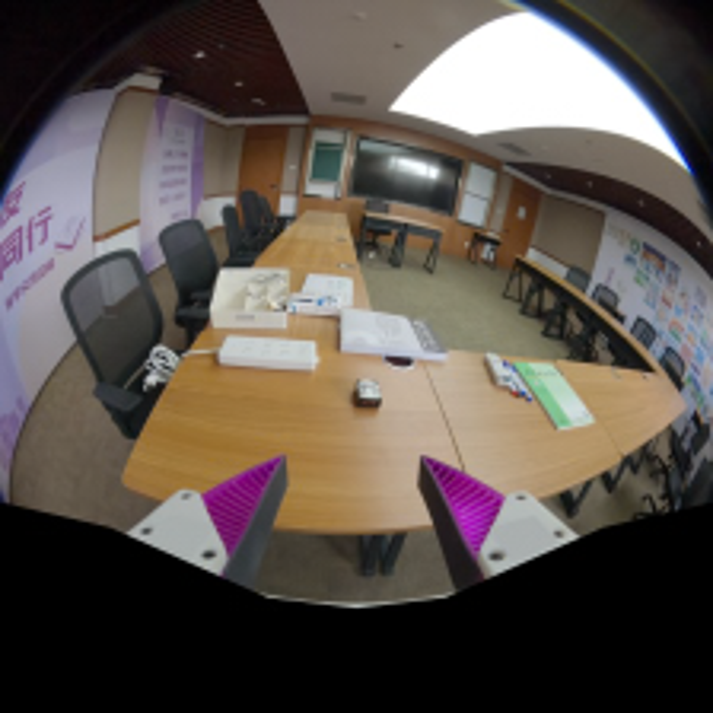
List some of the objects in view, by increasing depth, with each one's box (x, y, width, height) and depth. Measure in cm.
- white coiled cable: [143, 344, 38, 48], 53.9 cm
- thick white book: [216, 334, 102, 35], 57.2 cm
- green booklet: [516, 363, 79, 67], 72.0 cm
- thick white book: [341, 309, 108, 51], 74.3 cm
- white cardboard box: [210, 267, 80, 61], 75.0 cm
- black mesh office chair: [159, 220, 61, 127], 122.9 cm
- black mesh office chair: [223, 204, 38, 63], 175.9 cm
- black mesh office chair: [239, 188, 35, 63], 224.8 cm
- black mesh office chair: [258, 194, 28, 45], 225.5 cm
- black mesh office chair: [541, 267, 51, 70], 332.7 cm
- brown wooden door: [239, 127, 51, 86], 414.7 cm
- green chalkboard: [312, 143, 32, 38], 443.4 cm
- black mesh office chair: [363, 197, 29, 54], 450.8 cm
- large black television: [350, 137, 112, 76], 464.0 cm
- brown wooden door: [497, 178, 44, 93], 567.2 cm

